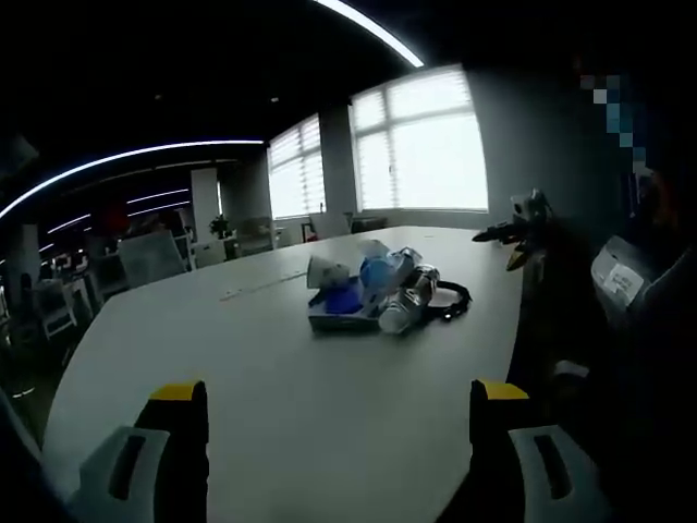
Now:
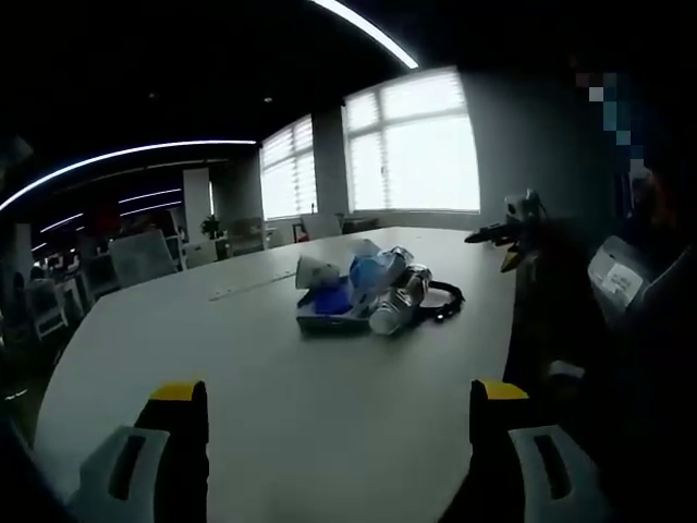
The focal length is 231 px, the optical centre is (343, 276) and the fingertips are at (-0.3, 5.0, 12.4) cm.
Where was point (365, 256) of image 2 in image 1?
[375, 257]
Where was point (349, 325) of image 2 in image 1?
[359, 324]
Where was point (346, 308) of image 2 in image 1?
[357, 308]
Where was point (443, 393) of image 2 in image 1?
[447, 394]
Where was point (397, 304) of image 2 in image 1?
[406, 303]
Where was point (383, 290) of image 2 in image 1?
[393, 290]
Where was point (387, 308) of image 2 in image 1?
[396, 308]
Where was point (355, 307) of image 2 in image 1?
[365, 307]
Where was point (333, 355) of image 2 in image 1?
[344, 354]
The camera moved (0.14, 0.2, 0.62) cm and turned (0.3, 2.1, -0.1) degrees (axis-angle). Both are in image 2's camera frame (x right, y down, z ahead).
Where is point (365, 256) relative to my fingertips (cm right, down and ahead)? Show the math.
Match in image 1: (375, 257)
Lens distortion: small
With the camera's turn undone = (375, 257) rotated by (-0.3, -2.1, 0.1) degrees = (366, 258)
Shift in y = 258 - 256 = 2 px, too small to triangulate
Estimated depth: about 34.9 cm
Right of the camera = (x - centre x) * depth / focal length = (365 - 343) * 34.9 / 231 = 3.3 cm
Down from the camera = (y - centre y) * depth / focal length = (256 - 276) * 34.9 / 231 = -3.0 cm
Offset = (right, down, depth) - fingertips = (3.3, -3.0, 34.9) - (-0.3, 5.0, 12.4) = (3.6, -8.0, 22.5) cm
Is that point where the fingertips would close? no
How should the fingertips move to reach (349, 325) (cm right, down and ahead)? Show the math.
Match in image 1: (359, 324)
Lens distortion: small
With the camera's turn undone = (359, 324) rotated by (-0.3, -2.1, 0.1) degrees = (350, 325)
Shift in x = 350 - 349 = 1 px, too small to triangulate
Estimated depth: about 32.9 cm
Right of the camera = (x - centre x) * depth / focal length = (349 - 343) * 32.9 / 231 = 0.9 cm
Down from the camera = (y - centre y) * depth / focal length = (325 - 276) * 32.9 / 231 = 7.0 cm
Offset = (right, down, depth) - fingertips = (0.9, 7.0, 32.9) - (-0.3, 5.0, 12.4) = (1.2, 2.0, 20.5) cm
Is that point where the fingertips would close? no
